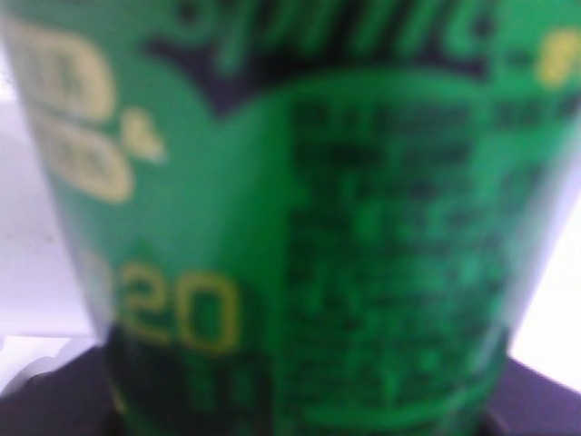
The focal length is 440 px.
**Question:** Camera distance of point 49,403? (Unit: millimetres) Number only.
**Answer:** 64

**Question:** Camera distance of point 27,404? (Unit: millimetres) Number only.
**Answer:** 63

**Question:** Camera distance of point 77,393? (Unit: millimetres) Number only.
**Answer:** 66

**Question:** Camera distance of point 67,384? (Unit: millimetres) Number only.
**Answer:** 68

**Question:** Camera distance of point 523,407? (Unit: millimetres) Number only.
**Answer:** 65

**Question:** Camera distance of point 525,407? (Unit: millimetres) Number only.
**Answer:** 65

